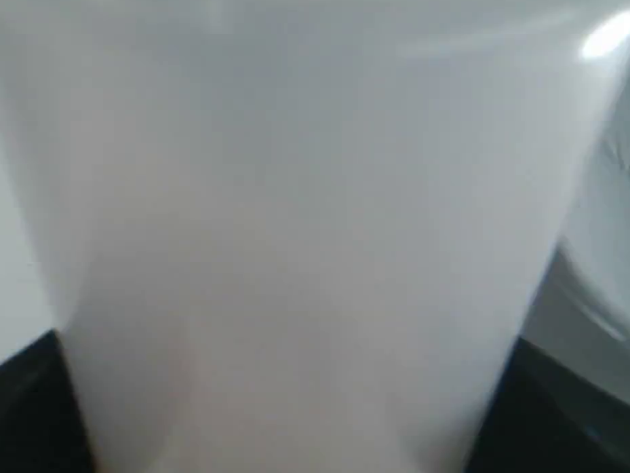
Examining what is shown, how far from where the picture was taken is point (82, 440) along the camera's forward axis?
0.098 metres

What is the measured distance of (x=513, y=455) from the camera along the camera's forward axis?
0.094 metres

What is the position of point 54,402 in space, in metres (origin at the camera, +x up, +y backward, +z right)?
(-0.024, -0.088, -0.038)

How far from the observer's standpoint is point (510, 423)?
0.095m

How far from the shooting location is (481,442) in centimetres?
10.2

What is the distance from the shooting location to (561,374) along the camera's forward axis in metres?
0.092

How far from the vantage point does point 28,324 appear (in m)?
0.293

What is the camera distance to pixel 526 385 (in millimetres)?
90

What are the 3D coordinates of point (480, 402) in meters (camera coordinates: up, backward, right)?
(-0.027, -0.102, 0.027)

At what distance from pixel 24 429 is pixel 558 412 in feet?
0.227

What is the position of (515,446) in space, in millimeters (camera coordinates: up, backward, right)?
(-31, -93, 29)

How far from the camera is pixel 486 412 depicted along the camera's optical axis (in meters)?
0.101

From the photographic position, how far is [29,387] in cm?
8.2
